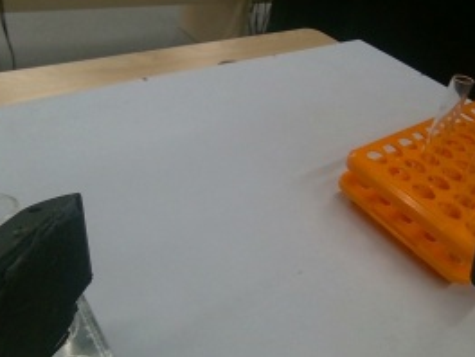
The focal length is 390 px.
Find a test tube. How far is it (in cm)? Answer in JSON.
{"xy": [459, 85], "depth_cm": 28.1}
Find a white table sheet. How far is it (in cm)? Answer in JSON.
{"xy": [272, 312], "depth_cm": 25.0}
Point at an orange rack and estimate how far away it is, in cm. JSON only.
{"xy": [407, 190], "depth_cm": 28.6}
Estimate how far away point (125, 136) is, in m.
0.356
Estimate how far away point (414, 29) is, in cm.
113.5
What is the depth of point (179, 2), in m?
1.634
